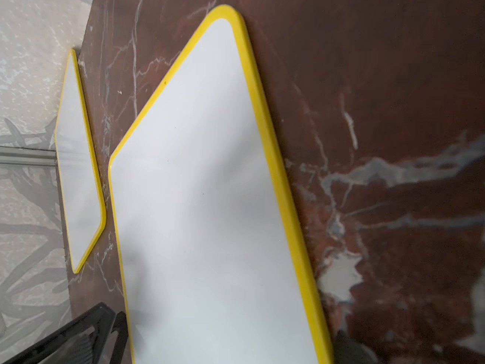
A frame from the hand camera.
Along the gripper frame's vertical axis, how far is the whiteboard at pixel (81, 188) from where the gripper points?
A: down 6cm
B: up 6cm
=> A
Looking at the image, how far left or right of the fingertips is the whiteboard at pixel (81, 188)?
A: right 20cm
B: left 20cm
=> B
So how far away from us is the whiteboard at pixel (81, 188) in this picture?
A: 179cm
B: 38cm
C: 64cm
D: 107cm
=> B
